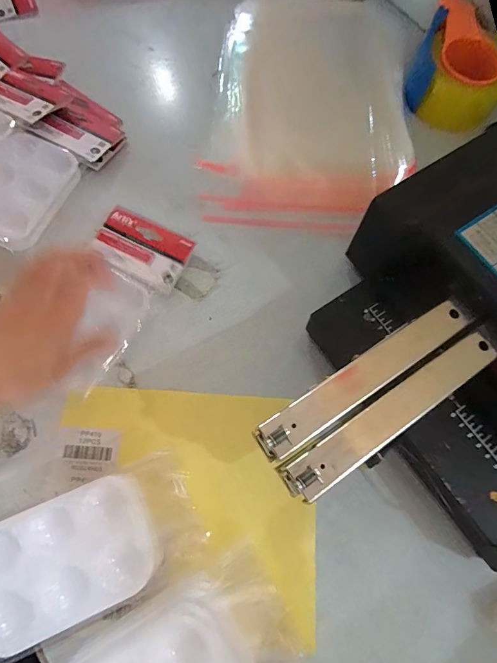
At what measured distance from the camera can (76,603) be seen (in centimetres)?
25.5

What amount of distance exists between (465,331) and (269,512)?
0.215 metres

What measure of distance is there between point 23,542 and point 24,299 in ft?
0.594

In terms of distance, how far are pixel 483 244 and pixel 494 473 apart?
183mm

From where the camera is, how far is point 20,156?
15.55 inches

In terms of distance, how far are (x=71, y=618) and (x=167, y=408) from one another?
0.166m

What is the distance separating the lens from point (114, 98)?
53.3 centimetres

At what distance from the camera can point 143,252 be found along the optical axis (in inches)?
15.40

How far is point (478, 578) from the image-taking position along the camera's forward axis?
301 mm

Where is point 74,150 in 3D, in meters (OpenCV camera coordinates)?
(-0.194, -0.202, 0.412)

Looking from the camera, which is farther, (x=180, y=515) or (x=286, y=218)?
(x=286, y=218)

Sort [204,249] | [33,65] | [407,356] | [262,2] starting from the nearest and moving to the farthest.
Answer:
[407,356] < [204,249] < [33,65] < [262,2]

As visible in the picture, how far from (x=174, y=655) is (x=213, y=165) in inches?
18.33

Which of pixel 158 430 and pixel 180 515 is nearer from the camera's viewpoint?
pixel 180 515

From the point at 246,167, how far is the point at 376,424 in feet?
1.128

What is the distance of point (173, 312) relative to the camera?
1.237 feet

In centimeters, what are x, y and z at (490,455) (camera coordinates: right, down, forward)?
(19.9, 10.2, 29.5)

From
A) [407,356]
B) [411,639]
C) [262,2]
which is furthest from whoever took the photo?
[262,2]

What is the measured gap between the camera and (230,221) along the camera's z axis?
424mm

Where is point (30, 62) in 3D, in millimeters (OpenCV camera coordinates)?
(-267, -329, 455)

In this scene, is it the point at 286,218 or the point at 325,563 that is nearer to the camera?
the point at 325,563

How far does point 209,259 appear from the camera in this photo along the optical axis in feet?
1.314

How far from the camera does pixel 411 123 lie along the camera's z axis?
45.8cm
